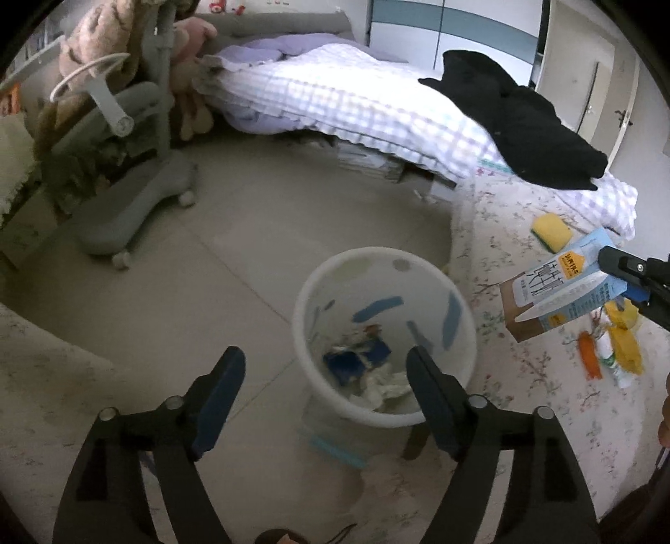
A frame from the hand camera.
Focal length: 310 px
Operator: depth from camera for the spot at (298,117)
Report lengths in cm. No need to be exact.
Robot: 73 cm.
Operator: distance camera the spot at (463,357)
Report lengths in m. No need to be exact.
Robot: Maybe 0.23 m.
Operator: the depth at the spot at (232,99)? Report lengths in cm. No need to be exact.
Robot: It's about 83 cm away.
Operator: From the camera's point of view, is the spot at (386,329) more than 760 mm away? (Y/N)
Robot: N
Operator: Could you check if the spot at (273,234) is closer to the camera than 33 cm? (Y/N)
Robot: N
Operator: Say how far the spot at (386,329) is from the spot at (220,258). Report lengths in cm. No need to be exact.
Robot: They're about 48 cm apart.
